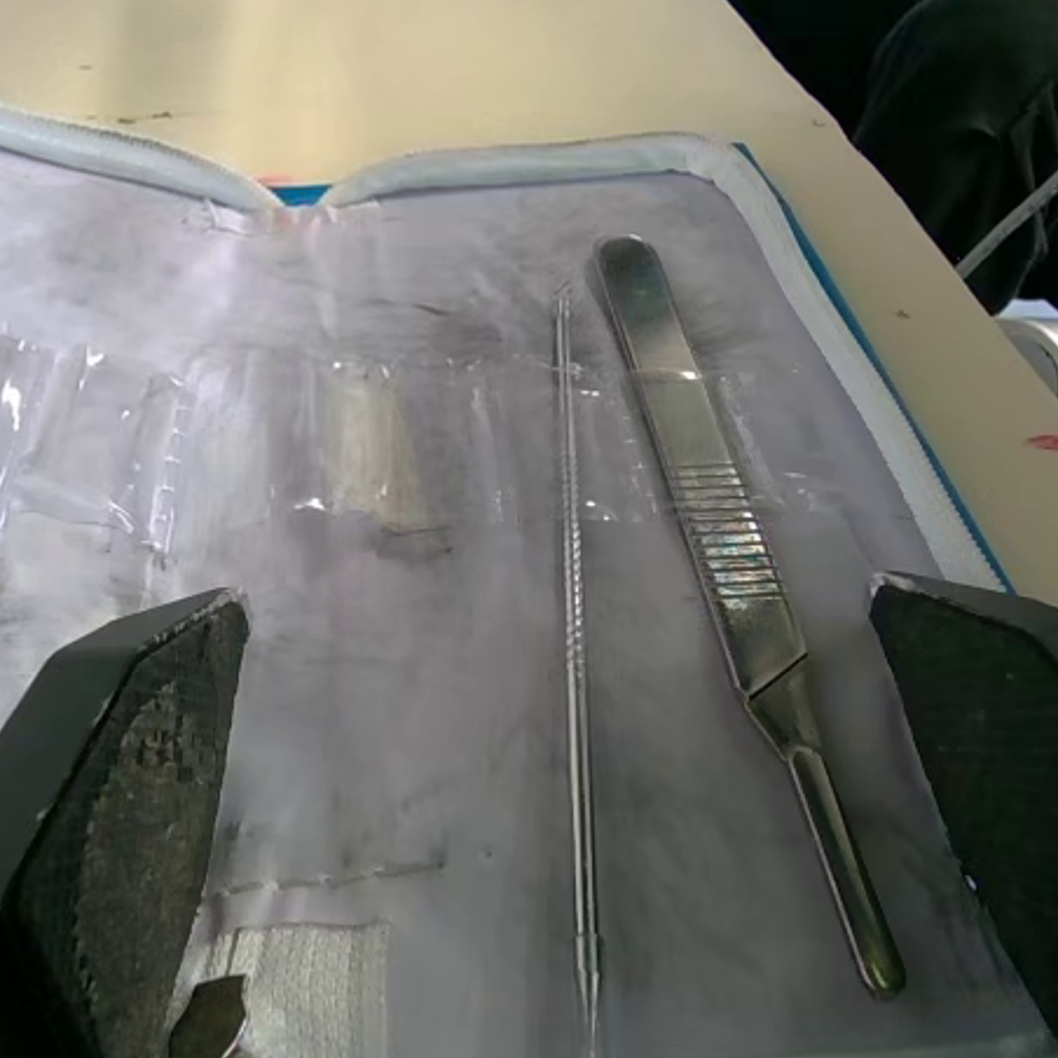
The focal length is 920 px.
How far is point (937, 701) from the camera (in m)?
0.084
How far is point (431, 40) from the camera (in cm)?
23.9
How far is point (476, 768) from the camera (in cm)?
9.4
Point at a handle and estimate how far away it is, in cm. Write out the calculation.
Pixel: (881, 967)
Opposite edges: (801, 748), (891, 996)
Size in pixels = √((891 - 801)² + (996 - 748)²) = 264 px
True size ≈ 2.3 cm
Depth = focal length × true size / size in pixels = 920 × 2.3 / 264 = 8.0 cm
